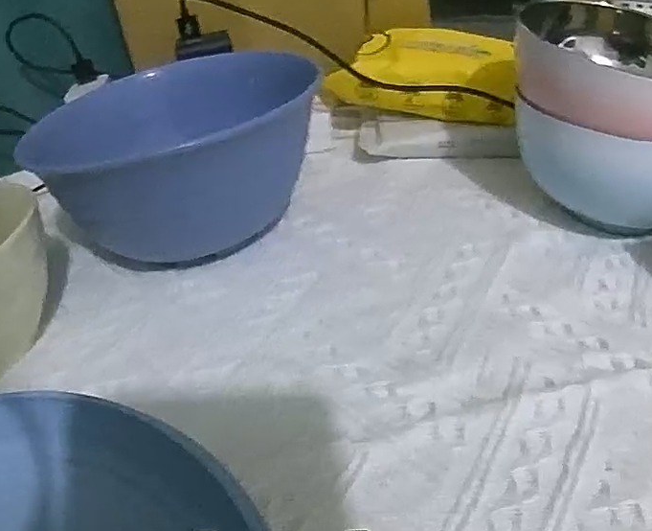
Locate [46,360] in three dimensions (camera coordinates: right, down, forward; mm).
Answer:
(-135, 42, 260)

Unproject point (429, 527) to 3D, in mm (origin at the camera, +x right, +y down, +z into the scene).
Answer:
(34, 81, 170)

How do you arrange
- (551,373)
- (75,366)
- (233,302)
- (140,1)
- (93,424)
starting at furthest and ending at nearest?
(140,1) → (233,302) → (75,366) → (551,373) → (93,424)

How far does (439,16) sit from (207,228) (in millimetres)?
503

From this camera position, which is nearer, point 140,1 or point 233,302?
point 233,302

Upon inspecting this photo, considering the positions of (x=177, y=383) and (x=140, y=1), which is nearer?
(x=177, y=383)

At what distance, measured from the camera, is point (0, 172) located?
0.46 metres

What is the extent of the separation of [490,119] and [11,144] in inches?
14.92

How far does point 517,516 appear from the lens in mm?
169

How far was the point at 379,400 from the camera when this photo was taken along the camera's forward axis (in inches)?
8.59

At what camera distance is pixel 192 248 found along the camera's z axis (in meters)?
0.29

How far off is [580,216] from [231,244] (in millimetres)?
183

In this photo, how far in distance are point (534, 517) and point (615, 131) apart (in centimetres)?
17.2

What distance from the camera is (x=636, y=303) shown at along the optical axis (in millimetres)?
247

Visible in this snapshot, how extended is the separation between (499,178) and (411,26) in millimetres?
157

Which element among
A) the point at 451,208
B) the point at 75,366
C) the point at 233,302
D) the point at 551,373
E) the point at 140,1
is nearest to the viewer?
the point at 551,373

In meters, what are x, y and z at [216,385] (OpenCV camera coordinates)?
(-0.045, 0.049, 0.235)

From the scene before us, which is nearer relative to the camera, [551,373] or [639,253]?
[551,373]

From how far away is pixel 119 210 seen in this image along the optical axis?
10.14 inches

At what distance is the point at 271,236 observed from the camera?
0.33 meters

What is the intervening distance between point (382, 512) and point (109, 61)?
41.9 centimetres

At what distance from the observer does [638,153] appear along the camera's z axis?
0.24 meters

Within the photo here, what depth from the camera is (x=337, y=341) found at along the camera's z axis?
0.25m
